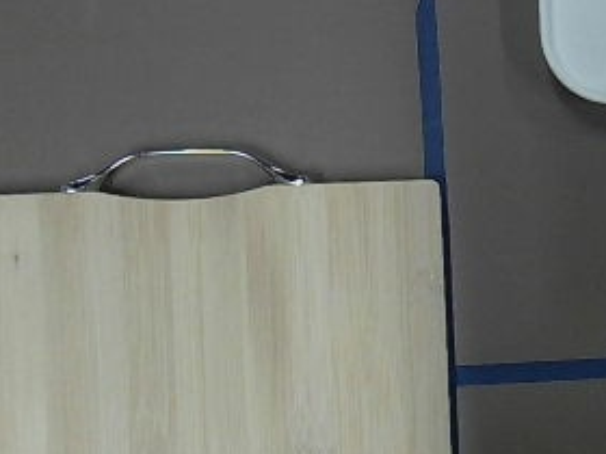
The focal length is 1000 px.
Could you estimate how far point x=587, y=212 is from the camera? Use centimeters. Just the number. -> 47.0
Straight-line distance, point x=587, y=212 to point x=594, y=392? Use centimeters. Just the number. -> 8.7
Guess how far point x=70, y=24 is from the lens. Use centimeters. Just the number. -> 50.3
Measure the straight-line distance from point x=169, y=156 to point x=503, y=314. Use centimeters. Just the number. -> 17.5
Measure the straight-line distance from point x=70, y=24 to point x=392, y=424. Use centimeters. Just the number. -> 24.3
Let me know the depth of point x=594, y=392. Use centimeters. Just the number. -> 46.6
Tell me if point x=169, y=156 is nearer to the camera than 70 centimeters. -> yep
